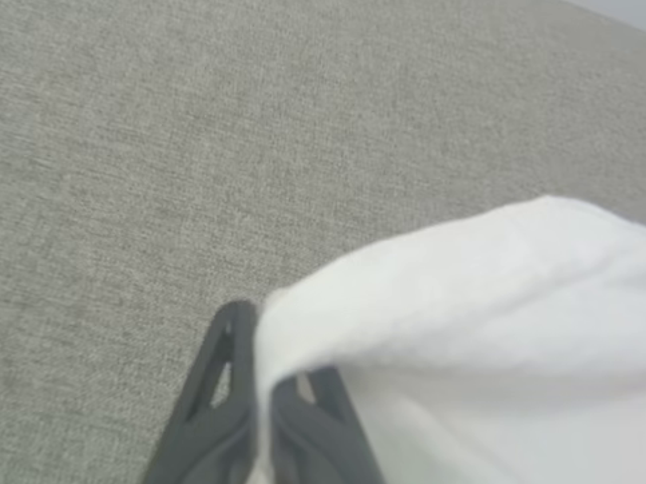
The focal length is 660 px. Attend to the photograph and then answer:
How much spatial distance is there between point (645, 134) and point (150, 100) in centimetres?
23.3

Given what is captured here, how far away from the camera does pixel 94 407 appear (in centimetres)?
15.4

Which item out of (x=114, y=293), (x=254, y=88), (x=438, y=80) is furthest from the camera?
(x=438, y=80)

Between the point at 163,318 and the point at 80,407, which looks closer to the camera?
the point at 80,407

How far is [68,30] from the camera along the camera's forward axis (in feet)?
0.786

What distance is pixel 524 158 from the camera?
0.273 m

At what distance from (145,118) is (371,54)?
0.117 m

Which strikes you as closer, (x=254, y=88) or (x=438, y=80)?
(x=254, y=88)

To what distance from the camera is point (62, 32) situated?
0.779 ft

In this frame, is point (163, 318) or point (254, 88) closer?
point (163, 318)

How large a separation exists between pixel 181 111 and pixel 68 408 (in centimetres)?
11.5

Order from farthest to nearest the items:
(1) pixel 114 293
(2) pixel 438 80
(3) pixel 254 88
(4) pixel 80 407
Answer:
1. (2) pixel 438 80
2. (3) pixel 254 88
3. (1) pixel 114 293
4. (4) pixel 80 407

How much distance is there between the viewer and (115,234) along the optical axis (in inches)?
7.33

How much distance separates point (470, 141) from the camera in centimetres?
27.1

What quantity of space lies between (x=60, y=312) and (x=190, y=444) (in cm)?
10.6

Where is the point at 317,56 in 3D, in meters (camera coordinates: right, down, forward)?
(-0.002, -0.078, 0.279)

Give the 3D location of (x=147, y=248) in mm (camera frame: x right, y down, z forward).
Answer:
(-50, 2, 187)

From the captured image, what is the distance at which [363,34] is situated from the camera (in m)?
0.304

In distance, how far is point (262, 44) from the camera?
0.891 ft

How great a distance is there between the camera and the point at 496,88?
30.7cm

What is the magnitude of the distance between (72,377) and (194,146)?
0.092m

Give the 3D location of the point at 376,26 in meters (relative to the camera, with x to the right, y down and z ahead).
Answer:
(0.025, -0.102, 0.314)

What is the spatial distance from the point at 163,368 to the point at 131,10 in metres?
0.161
